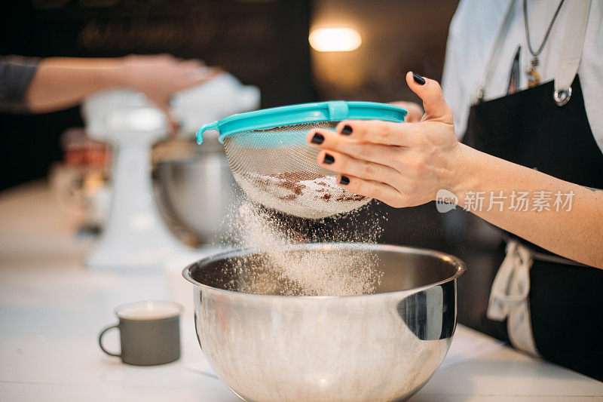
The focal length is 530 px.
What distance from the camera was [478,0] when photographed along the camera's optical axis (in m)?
0.76

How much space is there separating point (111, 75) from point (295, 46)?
2.48 meters

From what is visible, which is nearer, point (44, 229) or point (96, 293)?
point (96, 293)

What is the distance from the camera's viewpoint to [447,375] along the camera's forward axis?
64cm

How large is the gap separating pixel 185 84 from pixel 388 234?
73 cm

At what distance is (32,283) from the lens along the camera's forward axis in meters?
1.09

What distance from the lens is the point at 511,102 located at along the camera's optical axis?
0.63 m

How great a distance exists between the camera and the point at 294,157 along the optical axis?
21.3 inches

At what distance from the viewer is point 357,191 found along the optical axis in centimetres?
49

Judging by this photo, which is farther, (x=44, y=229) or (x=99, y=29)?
(x=99, y=29)

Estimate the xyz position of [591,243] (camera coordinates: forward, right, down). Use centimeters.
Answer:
(55, 30, 5)

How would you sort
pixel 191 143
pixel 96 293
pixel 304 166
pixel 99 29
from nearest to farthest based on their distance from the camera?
1. pixel 304 166
2. pixel 96 293
3. pixel 191 143
4. pixel 99 29

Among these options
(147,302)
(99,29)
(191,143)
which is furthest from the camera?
(99,29)

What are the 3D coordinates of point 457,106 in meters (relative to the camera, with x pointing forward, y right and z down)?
(0.86, 0.25, -0.15)

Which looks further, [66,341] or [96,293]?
[96,293]

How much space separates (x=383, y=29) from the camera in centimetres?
248

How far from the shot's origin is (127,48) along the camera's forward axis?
12.0 feet

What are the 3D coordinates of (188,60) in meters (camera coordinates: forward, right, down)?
(3.54, -0.75, -0.94)

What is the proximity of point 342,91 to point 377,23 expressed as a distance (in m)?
0.61

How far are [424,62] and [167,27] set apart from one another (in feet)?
10.8

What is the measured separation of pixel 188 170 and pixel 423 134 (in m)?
0.83

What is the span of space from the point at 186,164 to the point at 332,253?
0.65 m

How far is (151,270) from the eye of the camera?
1.21 meters
